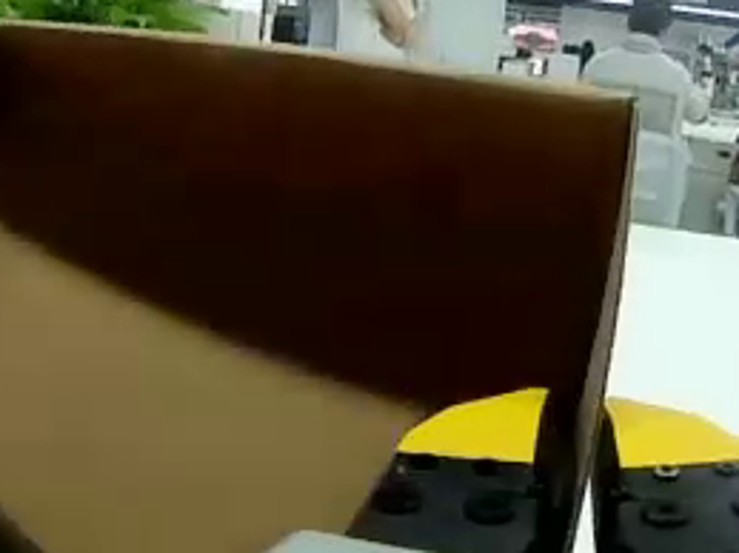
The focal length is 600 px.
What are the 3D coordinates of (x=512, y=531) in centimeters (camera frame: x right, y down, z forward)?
(1.6, 3.4, 7.2)

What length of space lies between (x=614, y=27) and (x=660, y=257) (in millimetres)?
4095

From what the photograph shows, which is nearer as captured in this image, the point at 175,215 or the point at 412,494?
the point at 412,494

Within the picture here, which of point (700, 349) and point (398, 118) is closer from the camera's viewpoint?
point (398, 118)

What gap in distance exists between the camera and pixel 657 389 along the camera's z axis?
0.425 meters

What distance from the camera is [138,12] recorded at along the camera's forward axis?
0.612m

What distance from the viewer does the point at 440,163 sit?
0.587 ft

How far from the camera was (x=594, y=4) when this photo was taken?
4066 millimetres

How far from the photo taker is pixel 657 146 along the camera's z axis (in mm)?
896

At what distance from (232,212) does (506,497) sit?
178 millimetres

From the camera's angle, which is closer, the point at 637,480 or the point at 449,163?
the point at 637,480

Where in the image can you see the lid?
(249,263)

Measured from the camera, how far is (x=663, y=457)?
8.5cm

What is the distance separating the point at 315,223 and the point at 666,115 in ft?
7.585

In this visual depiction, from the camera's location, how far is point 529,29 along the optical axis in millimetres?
4343

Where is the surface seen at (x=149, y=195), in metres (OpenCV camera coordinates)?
(-0.098, -0.030, 0.251)

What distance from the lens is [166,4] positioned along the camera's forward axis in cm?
62.8

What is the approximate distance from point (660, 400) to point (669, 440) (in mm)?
364
